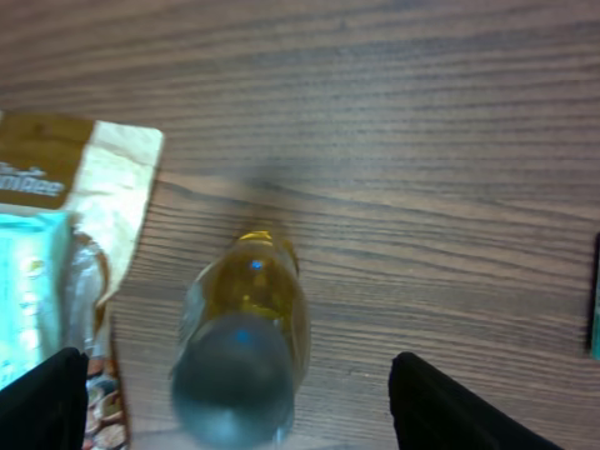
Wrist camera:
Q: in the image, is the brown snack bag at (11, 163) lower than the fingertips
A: No.
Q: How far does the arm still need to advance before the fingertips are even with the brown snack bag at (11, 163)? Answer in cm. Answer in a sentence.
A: The gripper's remaining advance to be level with the brown snack bag at (11, 163) is 17.0 cm.
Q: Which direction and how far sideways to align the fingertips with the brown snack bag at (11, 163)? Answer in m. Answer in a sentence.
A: The horizontal offset in the image from the tool tip to the brown snack bag at (11, 163) is 0.148 m left.
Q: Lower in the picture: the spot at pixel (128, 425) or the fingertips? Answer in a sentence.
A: The spot at pixel (128, 425) is lower in the picture.
